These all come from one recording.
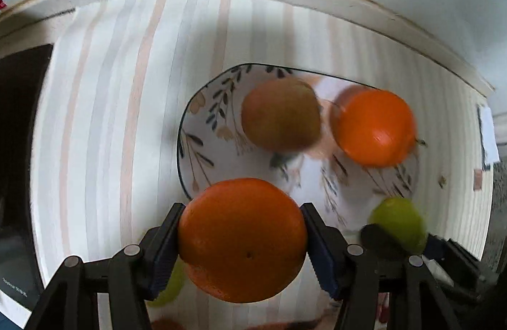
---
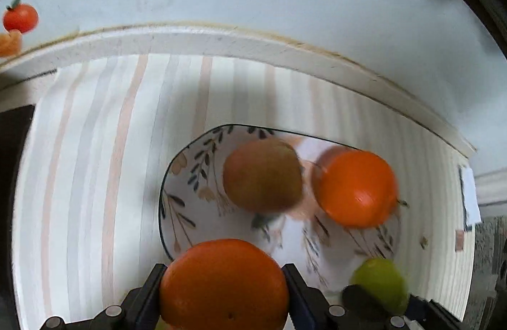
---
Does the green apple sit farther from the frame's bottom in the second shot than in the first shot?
no
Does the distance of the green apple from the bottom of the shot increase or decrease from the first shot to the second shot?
decrease
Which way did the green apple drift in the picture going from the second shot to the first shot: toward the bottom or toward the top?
toward the top
